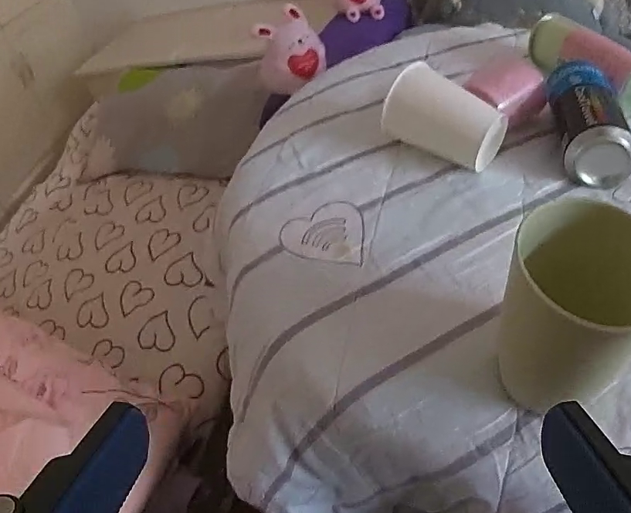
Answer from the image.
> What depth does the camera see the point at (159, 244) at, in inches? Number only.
40.3
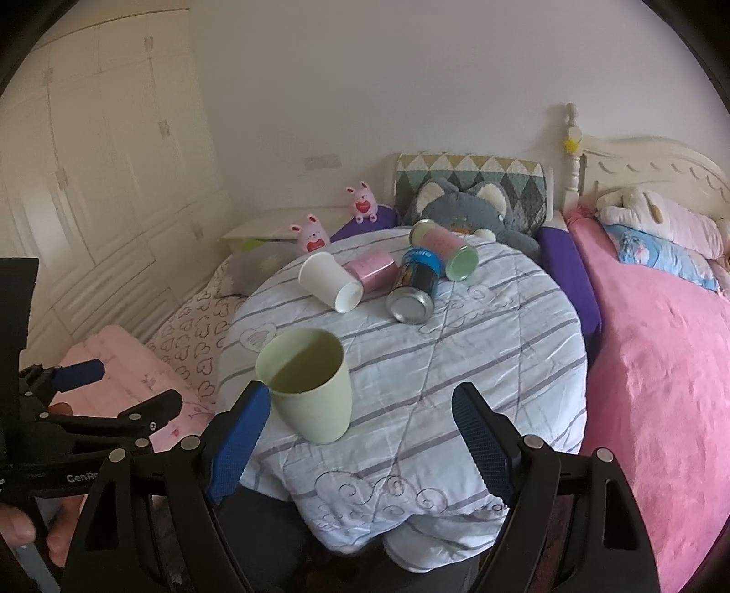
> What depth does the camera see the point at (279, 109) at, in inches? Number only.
51.9
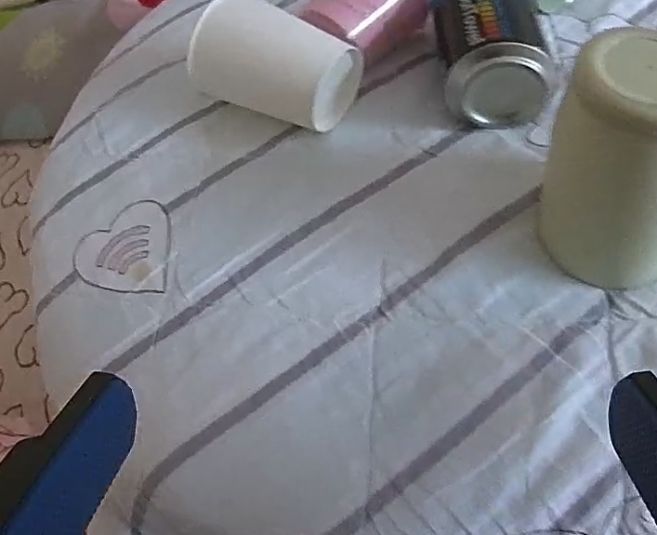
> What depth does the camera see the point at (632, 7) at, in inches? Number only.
13.7
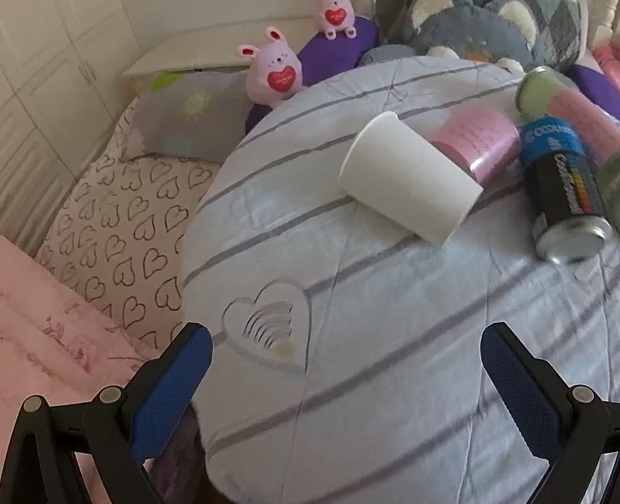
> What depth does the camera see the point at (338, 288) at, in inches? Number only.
8.7
